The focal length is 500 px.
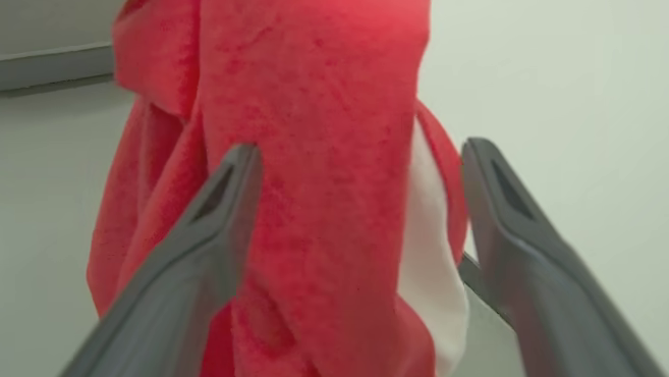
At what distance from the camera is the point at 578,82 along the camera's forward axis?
0.553 m

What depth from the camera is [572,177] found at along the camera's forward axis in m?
0.592

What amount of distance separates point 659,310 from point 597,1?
0.338 metres

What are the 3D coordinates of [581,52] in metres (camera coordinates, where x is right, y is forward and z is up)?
(0.272, 0.541, 0.149)

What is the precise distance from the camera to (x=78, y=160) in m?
0.868

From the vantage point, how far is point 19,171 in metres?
0.815

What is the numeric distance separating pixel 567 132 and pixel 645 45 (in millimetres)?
128

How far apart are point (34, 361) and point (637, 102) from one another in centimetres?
71.9

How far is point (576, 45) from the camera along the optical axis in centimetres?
54.3

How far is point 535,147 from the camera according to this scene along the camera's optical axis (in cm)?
62.1

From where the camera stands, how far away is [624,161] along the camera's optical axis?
1.766ft

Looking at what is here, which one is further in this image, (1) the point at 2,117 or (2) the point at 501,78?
(1) the point at 2,117

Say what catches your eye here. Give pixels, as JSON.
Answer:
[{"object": "garment", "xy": [293, 81]}, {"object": "white panel", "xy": [436, 253]}]

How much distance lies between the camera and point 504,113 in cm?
64.2

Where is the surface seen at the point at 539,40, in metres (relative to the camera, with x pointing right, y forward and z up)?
(0.240, 0.576, 0.173)

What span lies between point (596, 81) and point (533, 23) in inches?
3.92
